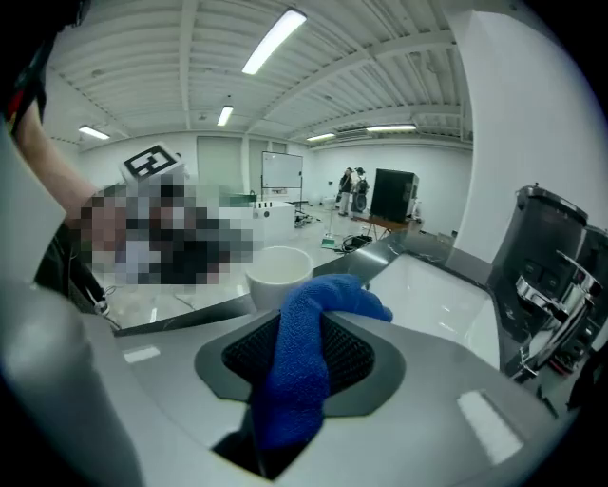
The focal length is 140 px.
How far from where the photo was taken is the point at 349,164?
458.7 cm

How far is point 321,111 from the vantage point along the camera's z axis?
9.568ft

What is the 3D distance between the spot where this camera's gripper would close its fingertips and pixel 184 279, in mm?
141

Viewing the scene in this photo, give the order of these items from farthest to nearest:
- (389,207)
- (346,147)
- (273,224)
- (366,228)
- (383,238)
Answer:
(346,147), (366,228), (273,224), (389,207), (383,238)

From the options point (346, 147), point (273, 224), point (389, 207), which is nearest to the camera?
point (389, 207)

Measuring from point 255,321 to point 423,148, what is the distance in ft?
16.719

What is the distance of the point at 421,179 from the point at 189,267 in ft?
15.995

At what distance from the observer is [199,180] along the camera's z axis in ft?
13.177

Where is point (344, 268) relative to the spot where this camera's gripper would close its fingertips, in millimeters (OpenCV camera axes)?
(95, 7, 189)

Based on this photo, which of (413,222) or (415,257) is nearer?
(415,257)

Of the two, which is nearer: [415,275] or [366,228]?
[415,275]

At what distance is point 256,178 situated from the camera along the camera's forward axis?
5022 millimetres

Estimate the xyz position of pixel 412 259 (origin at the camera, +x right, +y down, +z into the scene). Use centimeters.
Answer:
(32.6, 5.6, 36.5)

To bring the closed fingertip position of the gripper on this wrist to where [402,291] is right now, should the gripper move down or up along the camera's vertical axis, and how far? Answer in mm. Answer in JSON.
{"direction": "down", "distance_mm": 66}

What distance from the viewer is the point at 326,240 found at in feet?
8.299

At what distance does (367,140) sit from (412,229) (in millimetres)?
4175

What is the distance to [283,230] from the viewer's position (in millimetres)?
2784

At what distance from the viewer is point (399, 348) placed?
49mm

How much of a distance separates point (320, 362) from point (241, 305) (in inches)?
5.99

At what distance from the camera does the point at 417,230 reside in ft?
3.563

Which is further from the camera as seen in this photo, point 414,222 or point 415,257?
point 414,222

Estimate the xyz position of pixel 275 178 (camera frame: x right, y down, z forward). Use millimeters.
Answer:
(-739, -1629, 3548)

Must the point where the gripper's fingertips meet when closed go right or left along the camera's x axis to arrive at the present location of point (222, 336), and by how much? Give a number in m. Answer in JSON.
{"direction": "left", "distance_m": 0.035}

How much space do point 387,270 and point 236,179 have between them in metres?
5.689

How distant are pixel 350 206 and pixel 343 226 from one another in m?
1.155

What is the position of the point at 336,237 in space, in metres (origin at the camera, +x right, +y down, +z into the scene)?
(0.693, -0.065, 2.910)

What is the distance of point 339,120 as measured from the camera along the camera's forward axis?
3.195 metres
